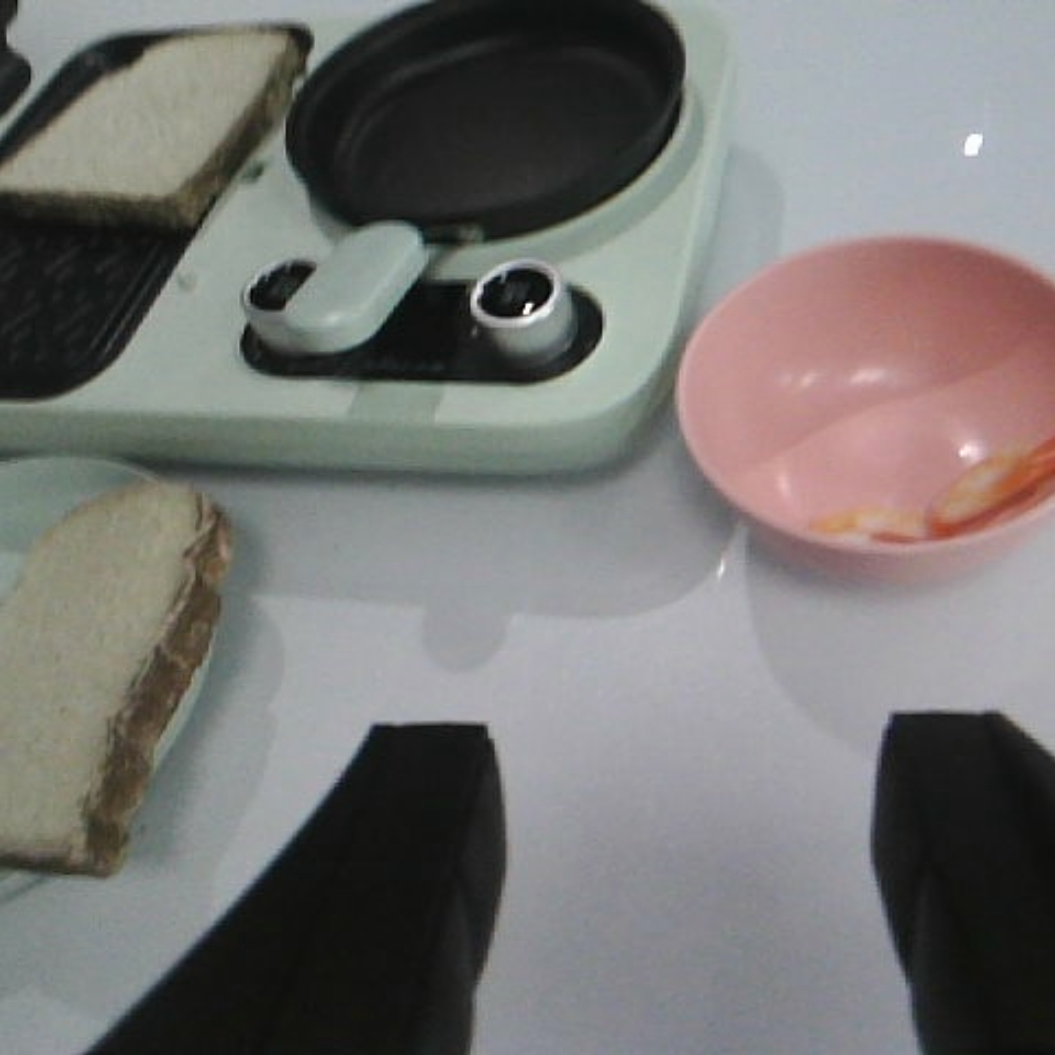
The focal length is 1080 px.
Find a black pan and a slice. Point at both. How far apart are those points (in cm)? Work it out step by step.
Black pan: at (475, 119), depth ≈ 45.8 cm
Slice: at (89, 653), depth ≈ 34.3 cm
Difference in the image plane ≈ 23.2 cm
Depth difference = 45.8 - 34.3 = 11.5 cm
Straight-line distance = √(difference in the image plane² + depth difference²) = √(23.2² + 11.5²) = 25.9 cm
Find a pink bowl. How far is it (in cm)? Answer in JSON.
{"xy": [875, 363], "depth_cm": 38.8}
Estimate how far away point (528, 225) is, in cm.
39.6
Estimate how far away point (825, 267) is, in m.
0.38
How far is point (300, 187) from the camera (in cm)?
44.5
